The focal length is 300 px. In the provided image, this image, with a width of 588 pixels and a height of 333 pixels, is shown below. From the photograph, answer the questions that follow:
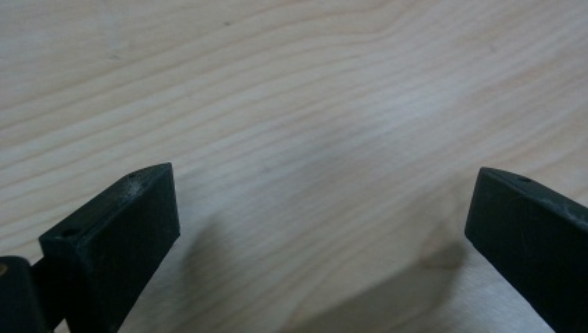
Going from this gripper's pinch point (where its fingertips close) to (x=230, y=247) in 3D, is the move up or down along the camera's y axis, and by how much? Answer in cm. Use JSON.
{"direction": "down", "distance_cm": 2.1}

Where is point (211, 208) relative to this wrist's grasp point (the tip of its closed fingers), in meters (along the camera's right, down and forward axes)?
(-0.041, 0.008, 0.000)

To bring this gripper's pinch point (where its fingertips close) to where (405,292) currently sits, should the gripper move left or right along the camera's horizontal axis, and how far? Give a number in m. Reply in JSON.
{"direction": "right", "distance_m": 0.027}

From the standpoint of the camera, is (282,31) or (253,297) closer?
(253,297)

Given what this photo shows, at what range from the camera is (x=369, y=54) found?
139mm

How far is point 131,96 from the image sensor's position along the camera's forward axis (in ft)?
0.443

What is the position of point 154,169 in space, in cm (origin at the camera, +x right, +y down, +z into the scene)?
(-3.8, 0.1, 8.2)

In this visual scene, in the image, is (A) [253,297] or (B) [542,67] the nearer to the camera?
(A) [253,297]

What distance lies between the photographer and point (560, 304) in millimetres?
62

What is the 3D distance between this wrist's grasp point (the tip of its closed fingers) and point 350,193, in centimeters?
1.2

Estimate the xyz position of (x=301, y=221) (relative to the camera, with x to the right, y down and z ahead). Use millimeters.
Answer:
(3, 20, 110)

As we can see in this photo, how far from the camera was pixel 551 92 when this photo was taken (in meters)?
0.125

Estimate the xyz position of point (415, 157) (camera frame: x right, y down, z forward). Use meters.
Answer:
(0.048, -0.004, 0.118)

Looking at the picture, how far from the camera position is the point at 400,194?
113 millimetres

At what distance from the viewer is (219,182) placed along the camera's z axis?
4.63 inches

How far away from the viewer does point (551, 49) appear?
13.4cm

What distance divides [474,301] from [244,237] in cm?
7.9

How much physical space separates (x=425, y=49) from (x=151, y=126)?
12.8 cm

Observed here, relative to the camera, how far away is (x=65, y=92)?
137 mm

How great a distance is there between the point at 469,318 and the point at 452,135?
6.7 cm

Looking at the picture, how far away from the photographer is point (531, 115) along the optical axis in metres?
0.122

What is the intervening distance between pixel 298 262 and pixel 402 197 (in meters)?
0.045

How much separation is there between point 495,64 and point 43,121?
20.2 cm

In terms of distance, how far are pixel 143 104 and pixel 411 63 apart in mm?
122
